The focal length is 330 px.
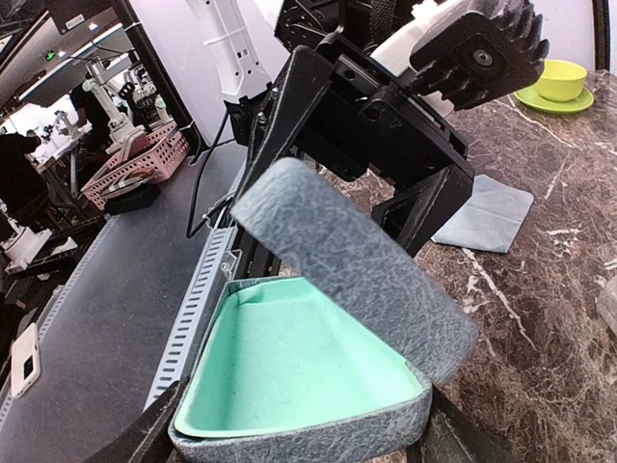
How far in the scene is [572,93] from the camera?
381 mm

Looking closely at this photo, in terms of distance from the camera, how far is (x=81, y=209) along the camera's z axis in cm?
270.8

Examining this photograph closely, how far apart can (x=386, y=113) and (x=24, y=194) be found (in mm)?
2898

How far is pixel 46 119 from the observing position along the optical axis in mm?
2543

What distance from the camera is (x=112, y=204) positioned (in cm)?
69.1

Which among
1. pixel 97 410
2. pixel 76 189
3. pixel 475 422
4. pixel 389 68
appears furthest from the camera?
pixel 76 189

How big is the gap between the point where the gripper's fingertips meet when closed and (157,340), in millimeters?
322

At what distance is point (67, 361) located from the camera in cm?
38.5

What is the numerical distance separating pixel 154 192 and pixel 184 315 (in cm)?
39.9

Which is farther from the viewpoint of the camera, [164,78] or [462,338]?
[164,78]

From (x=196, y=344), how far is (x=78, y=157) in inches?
131.39

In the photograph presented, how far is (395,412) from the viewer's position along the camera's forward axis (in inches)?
2.56

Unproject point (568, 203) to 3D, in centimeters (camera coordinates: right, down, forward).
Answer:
(29.9, -3.3, 28.3)

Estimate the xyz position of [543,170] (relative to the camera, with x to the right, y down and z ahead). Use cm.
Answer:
(30.6, -7.8, 33.3)

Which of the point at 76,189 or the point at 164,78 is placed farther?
the point at 76,189

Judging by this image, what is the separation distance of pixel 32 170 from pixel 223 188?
266.1 centimetres

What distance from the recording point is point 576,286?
0.721 feet

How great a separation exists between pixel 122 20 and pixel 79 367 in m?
0.684

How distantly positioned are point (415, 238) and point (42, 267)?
882mm

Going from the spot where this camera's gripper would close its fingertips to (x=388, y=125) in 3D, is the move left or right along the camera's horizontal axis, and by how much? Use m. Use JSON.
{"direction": "right", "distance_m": 0.044}

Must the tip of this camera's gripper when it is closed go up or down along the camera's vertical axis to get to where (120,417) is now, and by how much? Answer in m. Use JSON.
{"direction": "down", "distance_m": 0.149}

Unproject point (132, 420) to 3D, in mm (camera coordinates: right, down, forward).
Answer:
(-176, 198, 281)

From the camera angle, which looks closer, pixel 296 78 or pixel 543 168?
pixel 296 78

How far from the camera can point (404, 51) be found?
0.140 m

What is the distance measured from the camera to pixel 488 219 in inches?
12.40

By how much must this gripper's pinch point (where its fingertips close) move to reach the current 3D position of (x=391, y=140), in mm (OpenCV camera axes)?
(47, -99, 69)

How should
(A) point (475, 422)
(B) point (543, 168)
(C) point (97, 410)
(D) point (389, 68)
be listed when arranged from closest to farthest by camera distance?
(D) point (389, 68)
(A) point (475, 422)
(C) point (97, 410)
(B) point (543, 168)
